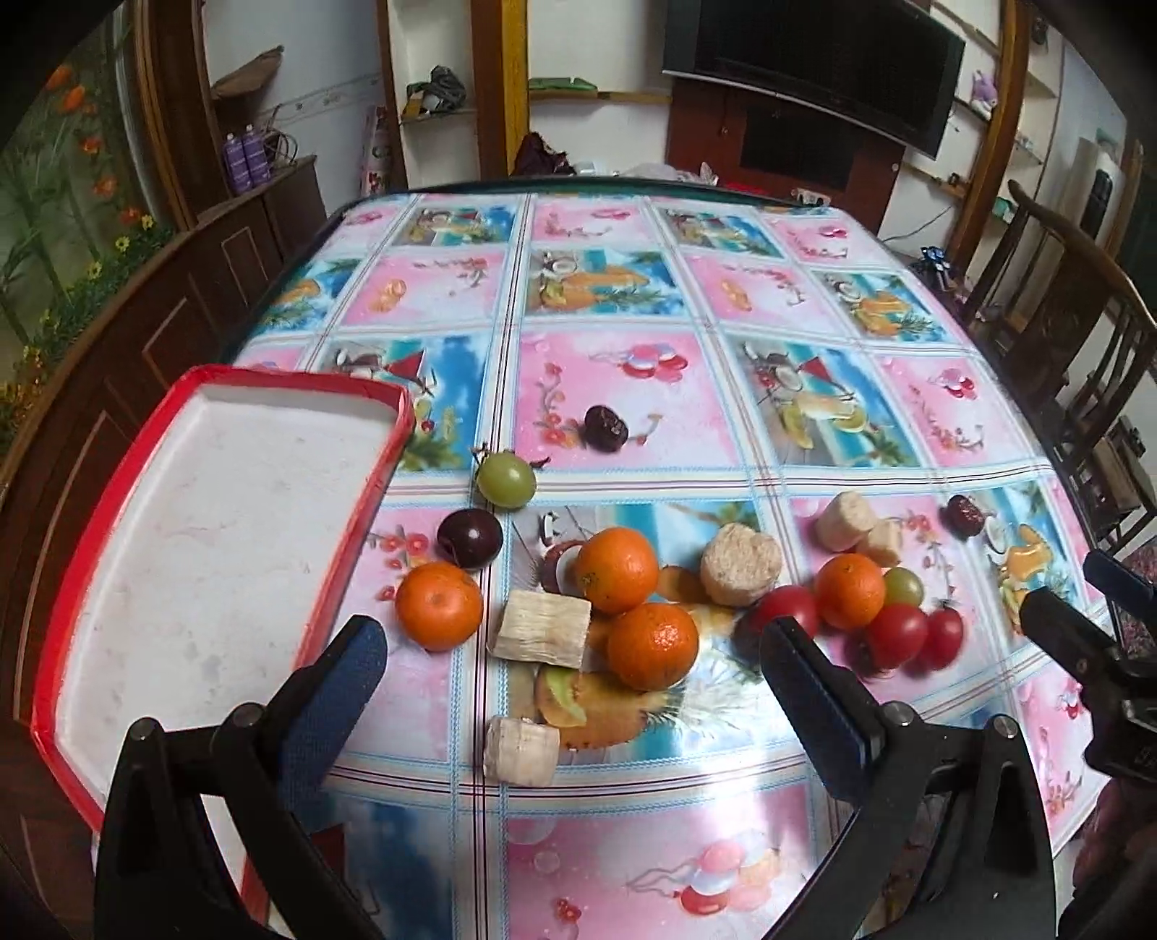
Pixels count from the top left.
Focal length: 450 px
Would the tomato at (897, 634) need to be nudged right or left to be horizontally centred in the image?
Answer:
left
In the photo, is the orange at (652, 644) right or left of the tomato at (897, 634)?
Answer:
left
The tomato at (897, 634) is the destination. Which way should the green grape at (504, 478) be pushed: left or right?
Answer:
right
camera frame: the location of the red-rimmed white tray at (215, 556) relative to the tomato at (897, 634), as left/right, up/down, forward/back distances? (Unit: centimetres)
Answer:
left: 34.0 cm; up: 2.8 cm; forward: 3.1 cm
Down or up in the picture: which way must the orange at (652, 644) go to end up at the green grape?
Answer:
up
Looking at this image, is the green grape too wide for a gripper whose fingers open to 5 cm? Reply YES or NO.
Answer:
NO
